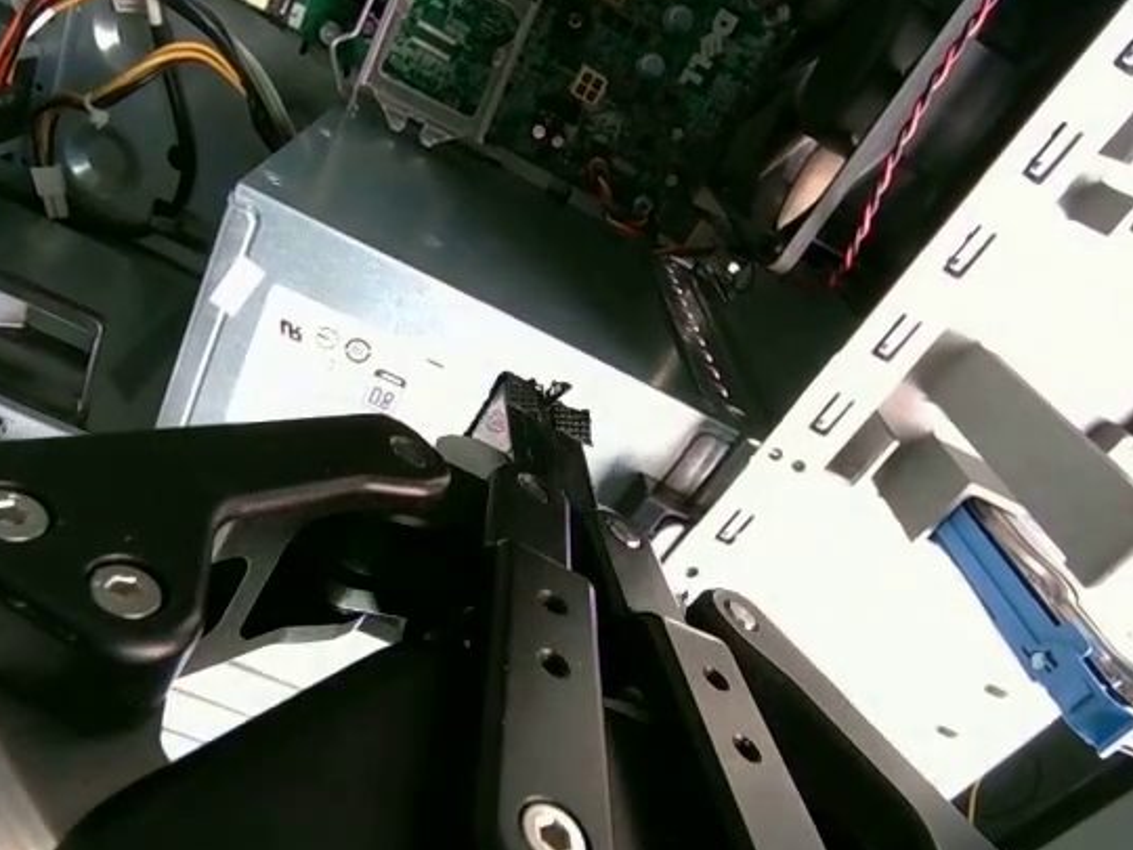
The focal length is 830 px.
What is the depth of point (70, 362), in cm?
21.7
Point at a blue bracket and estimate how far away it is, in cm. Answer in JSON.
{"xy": [1052, 647], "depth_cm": 28.9}
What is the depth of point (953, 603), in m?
0.44
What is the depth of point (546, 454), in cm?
14.2
